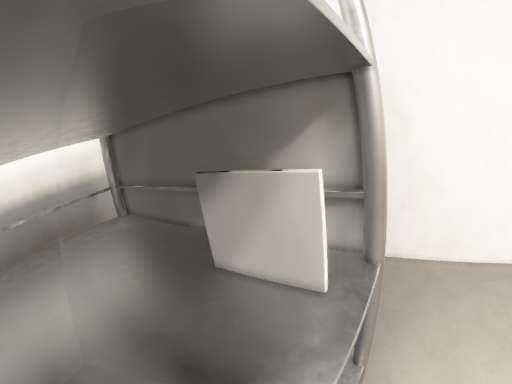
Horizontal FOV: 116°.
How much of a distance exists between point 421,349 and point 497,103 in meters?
1.98

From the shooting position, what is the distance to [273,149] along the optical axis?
2.685 ft

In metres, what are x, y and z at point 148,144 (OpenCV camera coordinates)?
(-0.549, -0.243, 1.200)

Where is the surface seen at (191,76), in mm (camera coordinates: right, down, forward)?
(-124, -222, 442)

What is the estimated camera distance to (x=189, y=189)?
1053mm

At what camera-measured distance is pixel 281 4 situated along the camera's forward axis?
19.2 centimetres

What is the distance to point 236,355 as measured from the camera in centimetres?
44.5

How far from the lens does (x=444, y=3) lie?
1.27m

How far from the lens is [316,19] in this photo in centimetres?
23.4

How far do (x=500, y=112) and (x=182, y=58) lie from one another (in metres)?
2.40

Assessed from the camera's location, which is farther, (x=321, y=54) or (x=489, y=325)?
(x=489, y=325)

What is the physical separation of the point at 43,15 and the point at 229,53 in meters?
0.27

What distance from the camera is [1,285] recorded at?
70.6cm

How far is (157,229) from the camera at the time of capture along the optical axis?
48.18 inches

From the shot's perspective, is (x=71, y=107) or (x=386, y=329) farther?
(x=386, y=329)

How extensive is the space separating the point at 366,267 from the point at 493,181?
196.1 centimetres

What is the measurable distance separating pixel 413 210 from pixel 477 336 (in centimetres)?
127.8

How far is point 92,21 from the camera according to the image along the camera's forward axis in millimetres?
142

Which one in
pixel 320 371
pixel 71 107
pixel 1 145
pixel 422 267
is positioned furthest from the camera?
pixel 422 267

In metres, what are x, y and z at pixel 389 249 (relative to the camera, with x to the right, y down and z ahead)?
(1.346, 0.580, 2.268)

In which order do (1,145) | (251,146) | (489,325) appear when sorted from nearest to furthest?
1. (1,145)
2. (251,146)
3. (489,325)

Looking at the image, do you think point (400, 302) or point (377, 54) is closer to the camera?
point (400, 302)

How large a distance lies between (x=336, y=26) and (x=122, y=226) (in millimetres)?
1459
